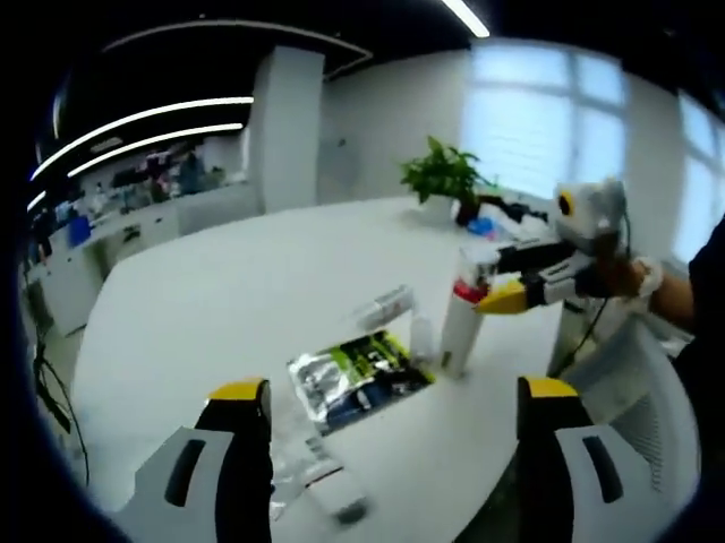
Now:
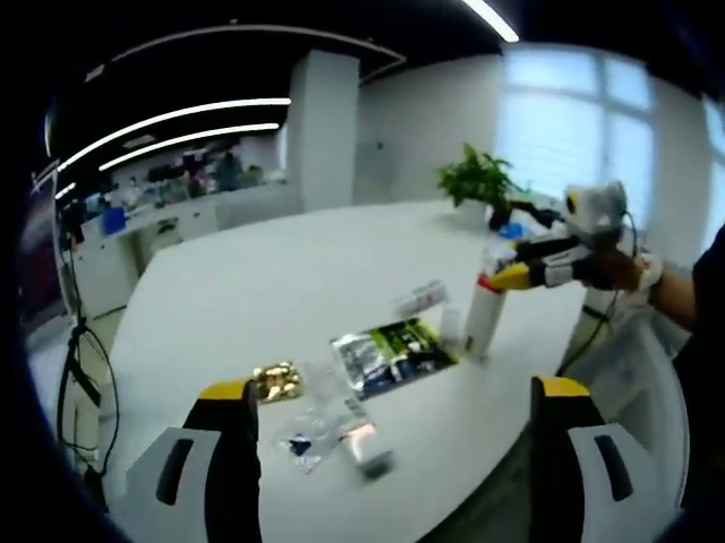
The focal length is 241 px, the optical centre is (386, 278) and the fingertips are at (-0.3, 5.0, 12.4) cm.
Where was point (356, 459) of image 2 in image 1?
[326, 509]
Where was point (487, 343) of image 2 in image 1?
[466, 356]
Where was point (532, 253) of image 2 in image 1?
[523, 264]
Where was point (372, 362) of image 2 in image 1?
[334, 388]
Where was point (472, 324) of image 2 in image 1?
[449, 336]
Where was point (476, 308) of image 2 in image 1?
[452, 318]
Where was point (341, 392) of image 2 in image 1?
[300, 429]
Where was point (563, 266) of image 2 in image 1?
[564, 280]
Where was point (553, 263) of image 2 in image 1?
[552, 277]
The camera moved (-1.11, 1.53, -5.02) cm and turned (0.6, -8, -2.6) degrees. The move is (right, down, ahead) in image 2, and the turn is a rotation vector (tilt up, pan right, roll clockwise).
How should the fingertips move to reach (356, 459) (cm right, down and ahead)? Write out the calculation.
Match in image 1: (326, 509)
Lens distortion: too large to triangulate
Depth ≈ 16.9 cm
Right of the camera ≈ -2.7 cm
Down from the camera ≈ 16.2 cm
From the fingertips = (right, down, depth) − fingertips = (-2.7, 16.2, 16.9) − (-0.3, 5.0, 12.4) = (-2.4, 11.2, 4.5) cm
Would the fingertips close on that exact spot? no
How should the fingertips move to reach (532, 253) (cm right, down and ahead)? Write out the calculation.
Match in image 1: (523, 264)
Lens distortion: too large to triangulate
Depth ≈ 27.3 cm
Right of the camera ≈ 19.1 cm
Down from the camera ≈ -3.2 cm
From the fingertips = (right, down, depth) − fingertips = (19.1, -3.2, 27.3) − (-0.3, 5.0, 12.4) = (19.4, -8.2, 14.9) cm
Would the fingertips close on that exact spot? no
